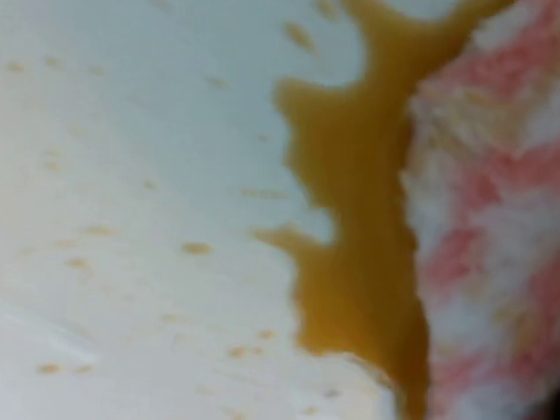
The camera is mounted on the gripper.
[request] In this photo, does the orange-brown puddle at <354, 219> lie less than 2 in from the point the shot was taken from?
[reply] no
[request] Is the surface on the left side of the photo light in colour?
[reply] Yes, the surface on the left is a pale whitish colour.
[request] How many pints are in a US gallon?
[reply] There are 8 pints in a US gallon.
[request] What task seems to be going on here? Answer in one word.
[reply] Cleaning
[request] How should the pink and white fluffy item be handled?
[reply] Grip it firmly and keep it pressed flat against the surface while moving it slowly, so that liquid doesn't splash.
